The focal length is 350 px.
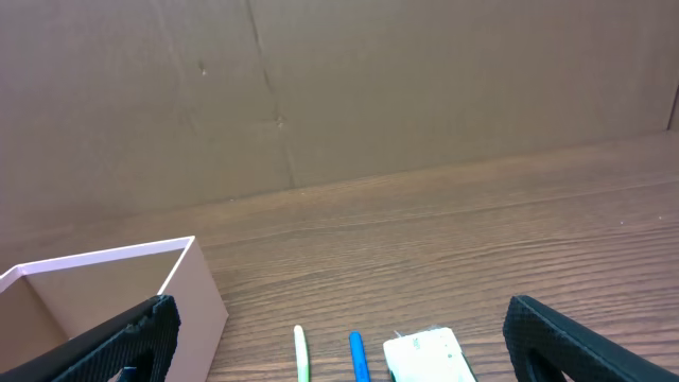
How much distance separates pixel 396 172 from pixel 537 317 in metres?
0.562

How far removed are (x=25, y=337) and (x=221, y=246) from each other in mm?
226

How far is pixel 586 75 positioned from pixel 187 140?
687mm

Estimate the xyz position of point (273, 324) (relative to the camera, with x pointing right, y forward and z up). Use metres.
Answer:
(-0.064, 0.350, -0.137)

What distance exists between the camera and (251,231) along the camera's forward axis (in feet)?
1.737

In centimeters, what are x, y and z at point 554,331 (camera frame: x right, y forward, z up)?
(4.7, 7.4, -3.1)

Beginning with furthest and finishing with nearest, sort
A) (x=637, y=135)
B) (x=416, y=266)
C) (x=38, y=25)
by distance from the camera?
1. (x=637, y=135)
2. (x=38, y=25)
3. (x=416, y=266)

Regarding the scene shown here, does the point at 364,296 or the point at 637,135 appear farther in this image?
the point at 637,135

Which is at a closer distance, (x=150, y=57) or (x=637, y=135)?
(x=150, y=57)

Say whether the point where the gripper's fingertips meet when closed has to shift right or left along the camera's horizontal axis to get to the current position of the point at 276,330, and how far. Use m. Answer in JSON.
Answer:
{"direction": "left", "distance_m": 0.060}

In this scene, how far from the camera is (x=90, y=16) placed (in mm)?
521

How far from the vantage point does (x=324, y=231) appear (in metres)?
0.493

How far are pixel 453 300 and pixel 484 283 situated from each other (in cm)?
4.1

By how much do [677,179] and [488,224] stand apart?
0.872 ft

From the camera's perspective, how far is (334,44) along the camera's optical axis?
542 mm

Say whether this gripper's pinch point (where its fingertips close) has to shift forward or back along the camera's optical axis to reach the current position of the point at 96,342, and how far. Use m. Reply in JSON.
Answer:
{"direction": "back", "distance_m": 0.027}

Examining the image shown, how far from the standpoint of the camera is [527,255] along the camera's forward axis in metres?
0.376

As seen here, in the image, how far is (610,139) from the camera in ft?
1.993

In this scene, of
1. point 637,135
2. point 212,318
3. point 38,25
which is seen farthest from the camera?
point 637,135

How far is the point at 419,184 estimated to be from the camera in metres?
0.578

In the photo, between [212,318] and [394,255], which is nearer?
[212,318]

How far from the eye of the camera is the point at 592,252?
0.362 metres

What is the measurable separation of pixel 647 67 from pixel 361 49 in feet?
1.545

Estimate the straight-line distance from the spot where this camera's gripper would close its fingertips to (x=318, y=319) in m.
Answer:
0.269

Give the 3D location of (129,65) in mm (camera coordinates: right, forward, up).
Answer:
(-334, 552, 201)

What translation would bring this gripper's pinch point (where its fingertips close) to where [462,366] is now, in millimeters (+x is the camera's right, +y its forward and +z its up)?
(89, 146, -90)

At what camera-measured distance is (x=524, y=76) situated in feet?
1.853
